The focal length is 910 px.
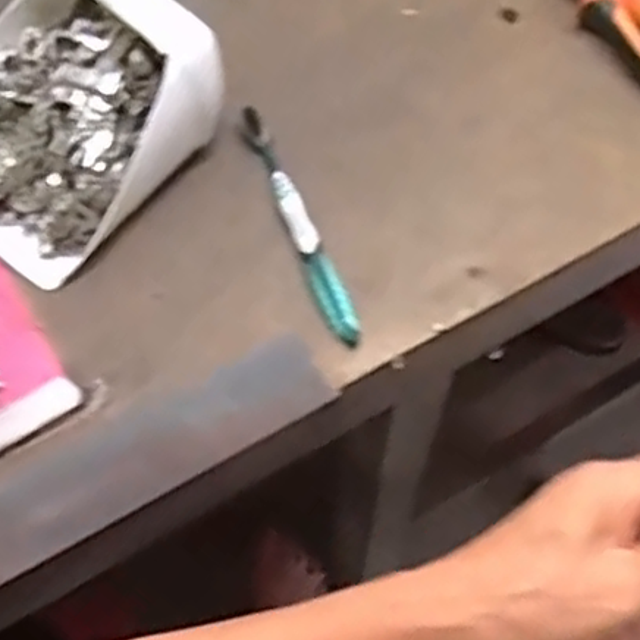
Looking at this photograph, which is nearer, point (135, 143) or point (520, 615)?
point (520, 615)

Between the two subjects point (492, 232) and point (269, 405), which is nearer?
point (269, 405)

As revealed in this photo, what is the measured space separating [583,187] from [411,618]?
0.337 m

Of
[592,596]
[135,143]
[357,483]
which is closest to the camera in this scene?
[592,596]

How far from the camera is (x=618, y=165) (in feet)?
1.950

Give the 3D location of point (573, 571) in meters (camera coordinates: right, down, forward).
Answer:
(0.094, 0.094, 0.335)

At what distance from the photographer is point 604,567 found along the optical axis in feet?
1.100

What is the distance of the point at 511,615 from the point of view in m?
0.337

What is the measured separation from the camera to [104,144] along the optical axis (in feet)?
1.802

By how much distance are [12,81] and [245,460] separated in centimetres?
27.1

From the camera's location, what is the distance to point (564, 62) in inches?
25.26

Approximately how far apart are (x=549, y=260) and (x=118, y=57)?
286 mm

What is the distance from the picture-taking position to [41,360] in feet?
1.636

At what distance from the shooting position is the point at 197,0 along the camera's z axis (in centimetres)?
65.6

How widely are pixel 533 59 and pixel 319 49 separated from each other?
14.7 centimetres

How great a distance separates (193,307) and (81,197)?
94 millimetres

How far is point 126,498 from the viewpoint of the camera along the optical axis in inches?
18.09

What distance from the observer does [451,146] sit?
60.1cm

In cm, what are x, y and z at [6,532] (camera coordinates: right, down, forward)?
(-16.1, 10.9, 45.1)

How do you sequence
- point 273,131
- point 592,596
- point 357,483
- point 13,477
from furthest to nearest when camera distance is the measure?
point 357,483 → point 273,131 → point 13,477 → point 592,596

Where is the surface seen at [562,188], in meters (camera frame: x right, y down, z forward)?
(0.150, -0.080, 0.582)

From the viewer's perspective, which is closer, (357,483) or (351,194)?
(351,194)

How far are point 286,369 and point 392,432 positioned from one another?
0.142 metres
